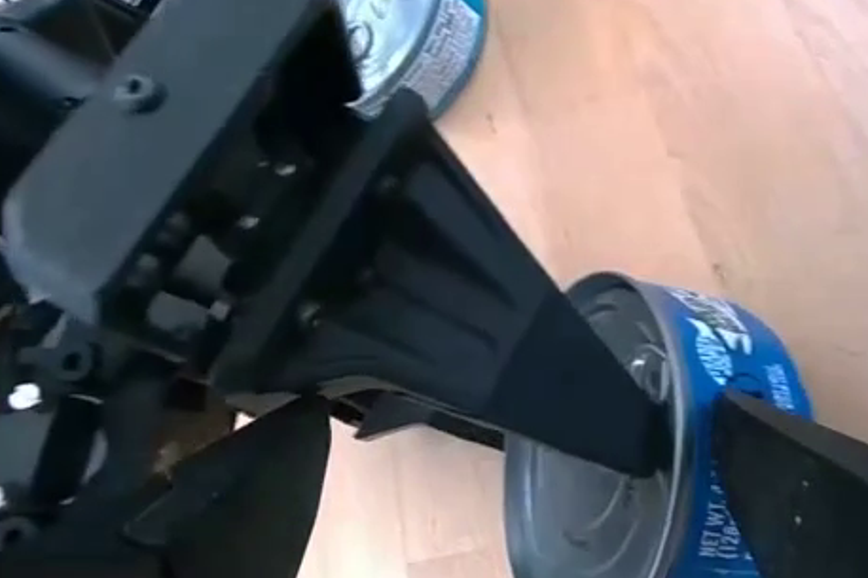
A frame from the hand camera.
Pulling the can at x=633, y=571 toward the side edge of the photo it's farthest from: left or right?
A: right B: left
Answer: B
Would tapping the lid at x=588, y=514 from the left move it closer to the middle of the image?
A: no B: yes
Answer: A
